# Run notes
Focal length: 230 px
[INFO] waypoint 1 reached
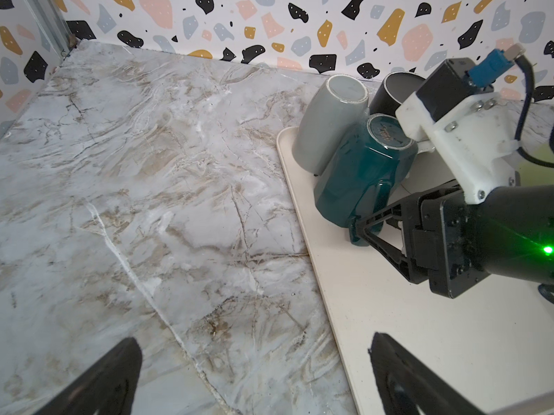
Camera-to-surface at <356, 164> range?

About 0.234 metres.

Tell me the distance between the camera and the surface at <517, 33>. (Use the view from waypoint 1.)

About 0.480 metres.

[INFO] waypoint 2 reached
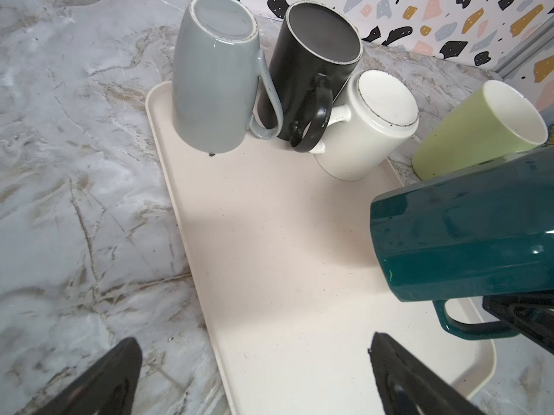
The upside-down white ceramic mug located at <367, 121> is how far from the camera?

About 0.222 metres.

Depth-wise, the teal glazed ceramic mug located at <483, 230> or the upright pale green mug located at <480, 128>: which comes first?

The teal glazed ceramic mug.

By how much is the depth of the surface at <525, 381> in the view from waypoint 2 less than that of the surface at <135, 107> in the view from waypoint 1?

0.096 metres.

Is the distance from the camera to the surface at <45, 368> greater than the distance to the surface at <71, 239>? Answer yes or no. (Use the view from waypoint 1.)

No.

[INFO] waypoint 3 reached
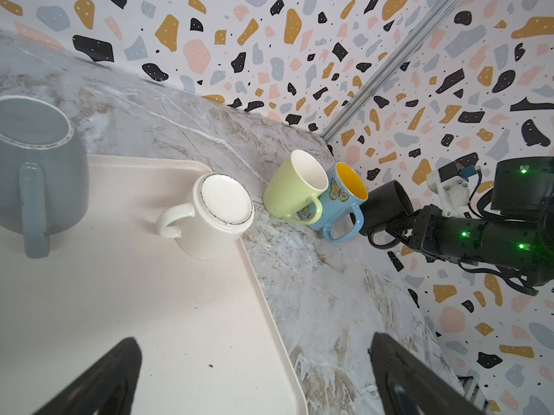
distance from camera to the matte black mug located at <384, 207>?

About 0.464 metres.

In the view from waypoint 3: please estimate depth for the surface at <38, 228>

About 0.172 metres.

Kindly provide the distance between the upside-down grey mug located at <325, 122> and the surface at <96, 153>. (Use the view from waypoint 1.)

About 0.309 metres.

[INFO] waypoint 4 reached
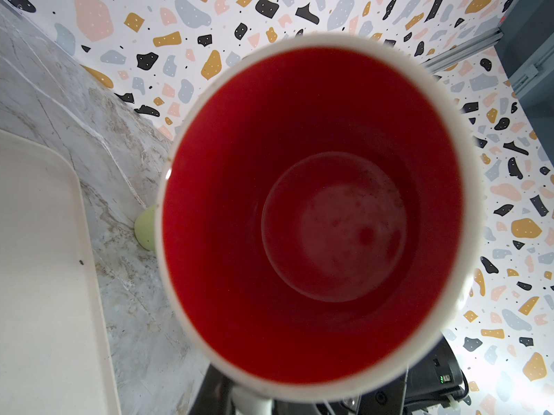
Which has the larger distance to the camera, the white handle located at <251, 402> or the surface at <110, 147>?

The surface at <110, 147>.

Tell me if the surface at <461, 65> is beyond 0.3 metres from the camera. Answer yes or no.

Yes.

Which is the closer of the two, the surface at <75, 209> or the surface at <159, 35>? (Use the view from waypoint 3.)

The surface at <75, 209>.

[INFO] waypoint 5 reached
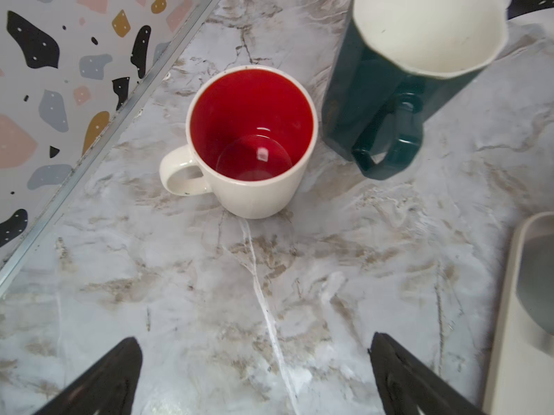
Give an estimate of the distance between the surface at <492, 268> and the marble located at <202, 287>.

About 0.252 metres.

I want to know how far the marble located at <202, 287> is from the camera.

About 0.194 metres.

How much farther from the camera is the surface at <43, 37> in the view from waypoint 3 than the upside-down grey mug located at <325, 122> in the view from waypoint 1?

0.045 metres.

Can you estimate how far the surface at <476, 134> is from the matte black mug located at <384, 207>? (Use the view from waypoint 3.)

About 0.322 metres.

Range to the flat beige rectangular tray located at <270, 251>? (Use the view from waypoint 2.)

About 0.222 metres.

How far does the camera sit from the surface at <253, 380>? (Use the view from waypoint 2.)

About 0.175 metres.

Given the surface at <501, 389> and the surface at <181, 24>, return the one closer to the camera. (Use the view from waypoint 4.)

The surface at <181, 24>.

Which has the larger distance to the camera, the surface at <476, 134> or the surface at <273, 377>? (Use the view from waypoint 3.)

The surface at <476, 134>.

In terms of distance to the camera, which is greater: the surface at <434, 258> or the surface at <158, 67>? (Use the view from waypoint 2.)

The surface at <158, 67>.

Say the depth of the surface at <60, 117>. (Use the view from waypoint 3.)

About 0.181 metres.

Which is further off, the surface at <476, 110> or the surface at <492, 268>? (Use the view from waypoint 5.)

The surface at <476, 110>.

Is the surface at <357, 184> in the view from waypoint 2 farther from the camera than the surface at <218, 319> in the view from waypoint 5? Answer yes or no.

Yes.

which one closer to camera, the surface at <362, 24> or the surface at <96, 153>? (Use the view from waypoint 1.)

The surface at <96, 153>.

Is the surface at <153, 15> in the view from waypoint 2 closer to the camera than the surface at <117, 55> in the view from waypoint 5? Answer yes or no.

No.

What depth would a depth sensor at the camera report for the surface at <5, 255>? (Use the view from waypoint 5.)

About 0.226 metres.

